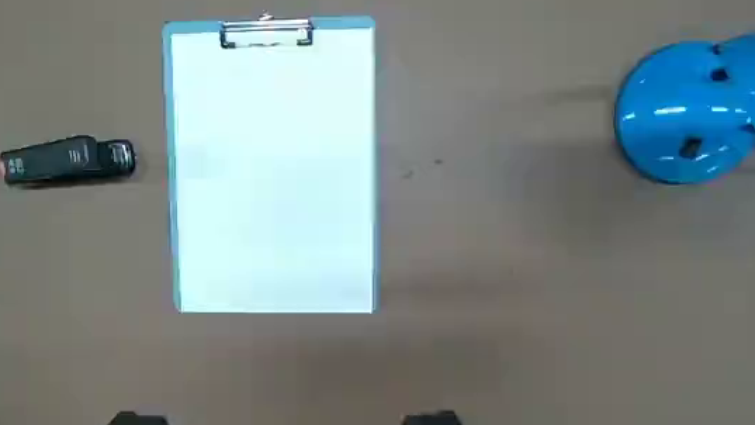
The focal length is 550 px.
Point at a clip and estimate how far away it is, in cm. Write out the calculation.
Pixel: (266, 34)
Edges: (219, 33), (312, 30)
Apparent span = √((312 − 219)² + (33 − 30)²) = 93 px
Real span ≈ 9.6 cm
Distance = focal length × real span / apparent span = 550 × 9.6 / 93 = 56.8 cm
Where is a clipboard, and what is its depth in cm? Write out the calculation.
Pixel: (172, 148)
Edges: (268, 17), (274, 312)
Apparent span = √((274 − 268)² + (312 − 17)²) = 295 px
Real span ≈ 30.9 cm
Distance = focal length × real span / apparent span = 550 × 30.9 / 295 = 57.6 cm
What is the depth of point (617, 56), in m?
0.540
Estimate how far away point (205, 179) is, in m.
0.582
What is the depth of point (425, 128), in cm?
56.0
